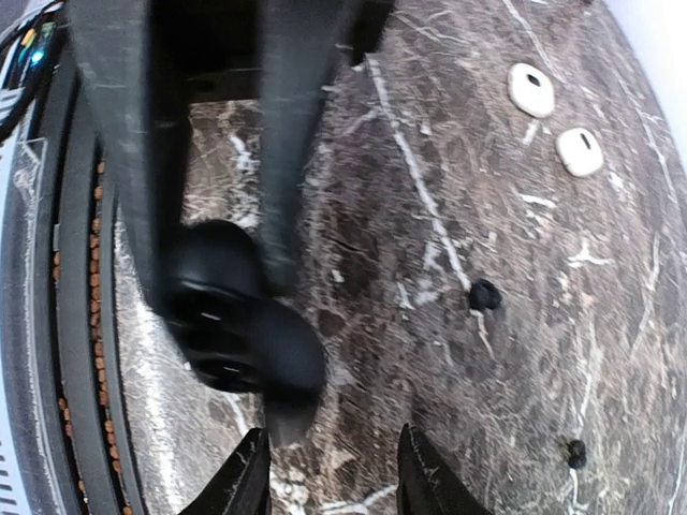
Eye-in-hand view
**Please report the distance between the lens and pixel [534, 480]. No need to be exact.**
Looks like 23 centimetres.

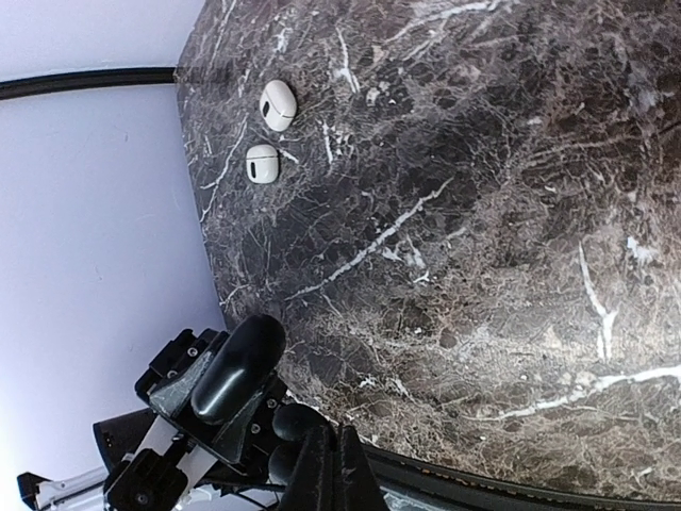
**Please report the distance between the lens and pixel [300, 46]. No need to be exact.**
Looks like 33 centimetres.

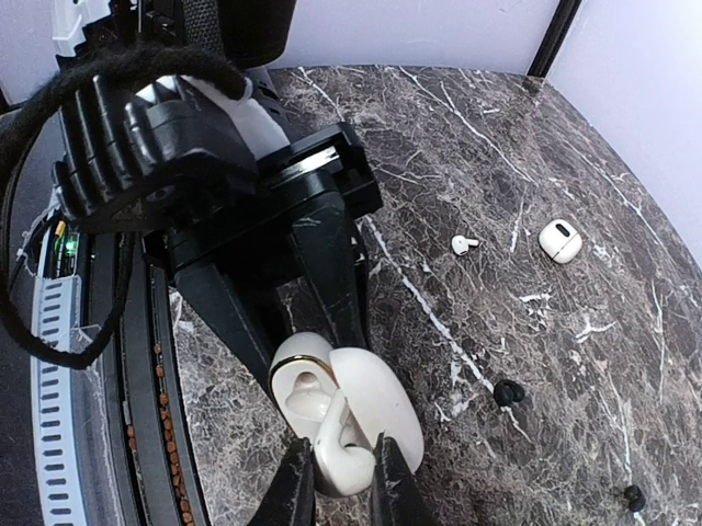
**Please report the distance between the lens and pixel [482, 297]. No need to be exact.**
Looks like 32 centimetres.

